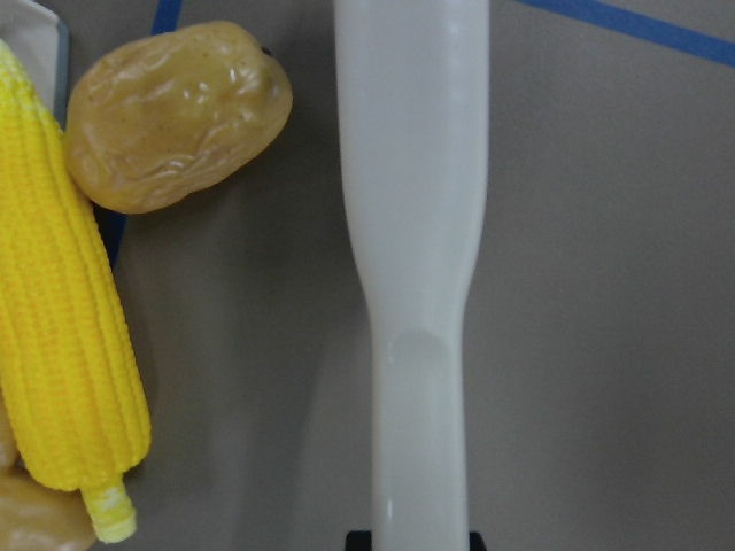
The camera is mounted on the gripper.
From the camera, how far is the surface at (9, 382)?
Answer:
204mm
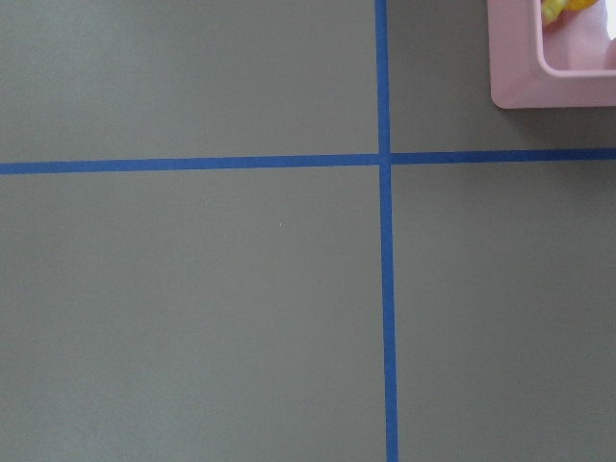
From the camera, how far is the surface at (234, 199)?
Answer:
388mm
